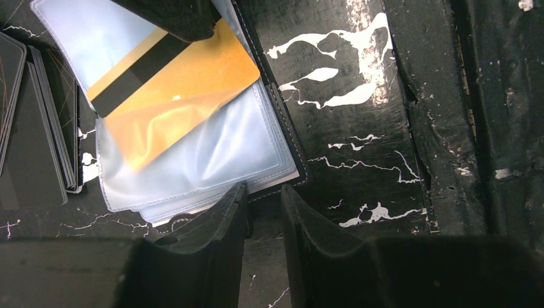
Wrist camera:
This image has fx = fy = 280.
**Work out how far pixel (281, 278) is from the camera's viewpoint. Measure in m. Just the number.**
0.16

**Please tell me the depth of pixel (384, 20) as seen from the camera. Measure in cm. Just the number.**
13

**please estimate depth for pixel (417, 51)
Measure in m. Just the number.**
0.14

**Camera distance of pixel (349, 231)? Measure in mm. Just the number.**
152

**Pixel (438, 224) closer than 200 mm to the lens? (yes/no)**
Yes.

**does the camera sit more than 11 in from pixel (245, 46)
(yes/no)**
No.

